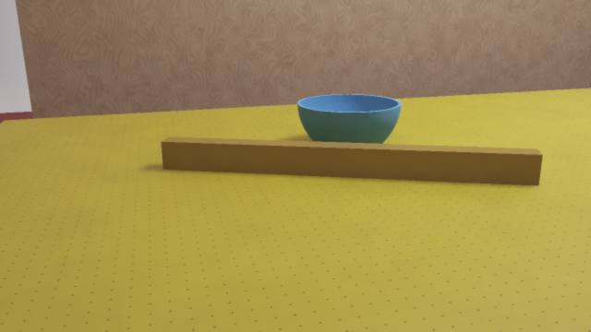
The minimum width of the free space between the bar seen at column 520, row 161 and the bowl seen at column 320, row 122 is 3 centimetres.
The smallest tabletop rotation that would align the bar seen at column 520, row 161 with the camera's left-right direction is 10°.
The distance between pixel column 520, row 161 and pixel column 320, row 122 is 16 centimetres.
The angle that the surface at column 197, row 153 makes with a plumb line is 0°.
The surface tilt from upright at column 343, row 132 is 22°.
